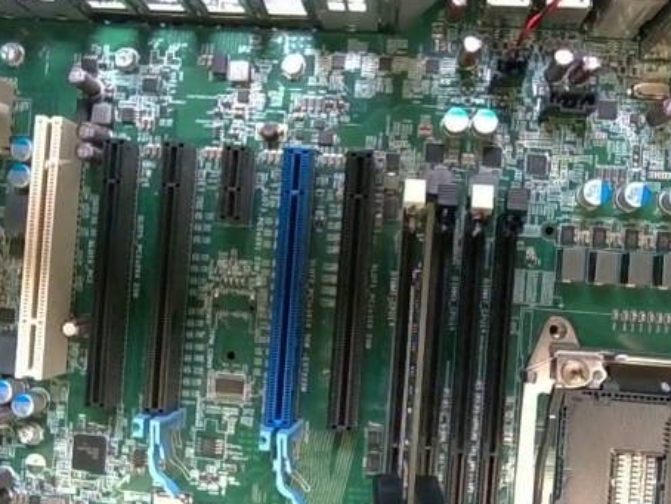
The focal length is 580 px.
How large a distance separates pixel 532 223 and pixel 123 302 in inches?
5.52

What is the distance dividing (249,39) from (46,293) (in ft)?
0.355

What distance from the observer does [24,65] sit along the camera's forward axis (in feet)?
0.694

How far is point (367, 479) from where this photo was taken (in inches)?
7.52

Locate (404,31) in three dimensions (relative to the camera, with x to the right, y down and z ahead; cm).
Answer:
(2.3, -7.4, 19.8)

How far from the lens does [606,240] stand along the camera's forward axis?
0.611 feet

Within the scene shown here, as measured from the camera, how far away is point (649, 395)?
0.180m

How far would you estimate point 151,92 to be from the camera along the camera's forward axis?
0.206 metres

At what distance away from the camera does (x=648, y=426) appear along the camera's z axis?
180 millimetres

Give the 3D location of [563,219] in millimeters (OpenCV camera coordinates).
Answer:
(75, -11, 188)

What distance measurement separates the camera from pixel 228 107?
0.666ft

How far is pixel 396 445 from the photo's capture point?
0.620ft

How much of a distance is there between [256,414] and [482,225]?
0.321ft

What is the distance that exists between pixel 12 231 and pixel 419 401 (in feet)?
0.494

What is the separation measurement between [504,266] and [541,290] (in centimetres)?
1.5

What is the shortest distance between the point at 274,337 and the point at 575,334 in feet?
0.323

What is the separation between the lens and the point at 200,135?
20.4cm

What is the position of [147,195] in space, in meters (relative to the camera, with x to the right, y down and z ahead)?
(-0.065, -0.019, 0.204)
